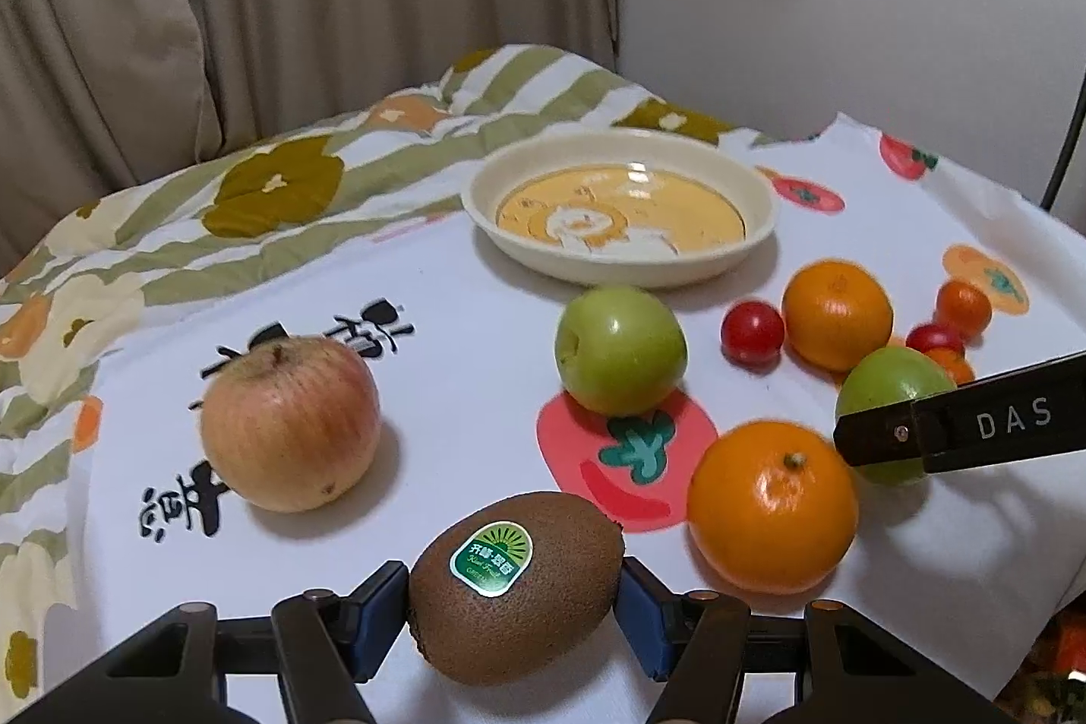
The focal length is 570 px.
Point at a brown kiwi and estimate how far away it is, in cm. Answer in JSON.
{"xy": [475, 637], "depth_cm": 12.8}
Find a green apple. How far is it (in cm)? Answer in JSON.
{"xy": [619, 346], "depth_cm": 21.2}
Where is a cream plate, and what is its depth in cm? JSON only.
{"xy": [615, 205], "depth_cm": 35.2}
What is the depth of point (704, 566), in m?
0.194
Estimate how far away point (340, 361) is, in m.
0.199
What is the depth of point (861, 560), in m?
0.185
